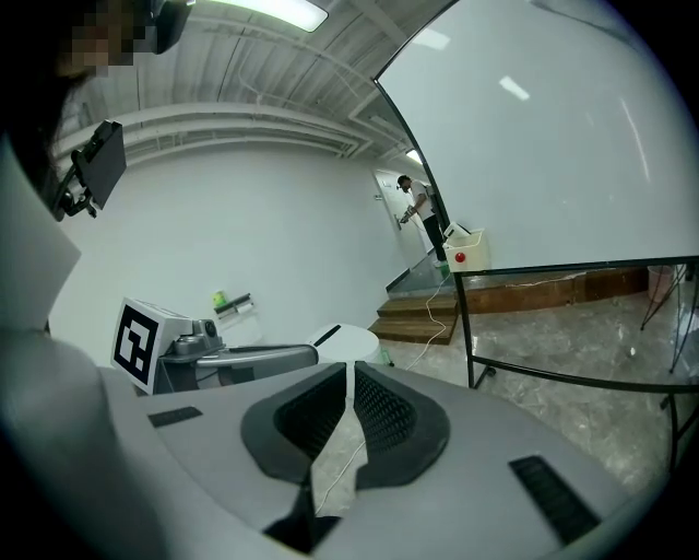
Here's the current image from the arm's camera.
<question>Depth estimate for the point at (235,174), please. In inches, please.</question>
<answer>46.7</answer>
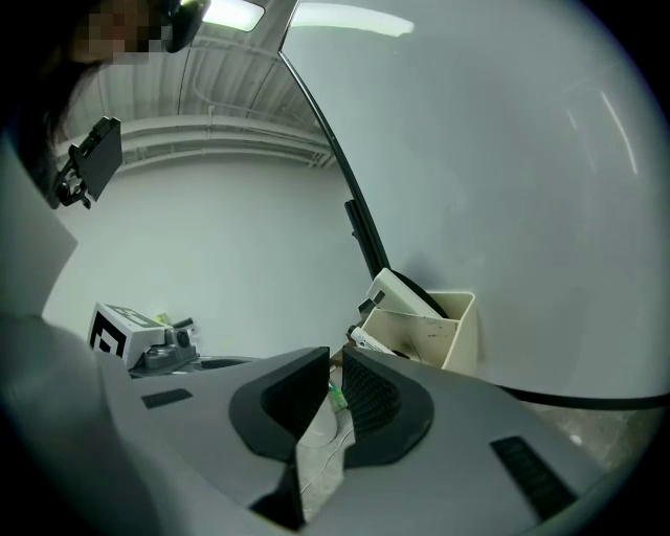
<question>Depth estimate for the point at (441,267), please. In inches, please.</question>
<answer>6.6</answer>
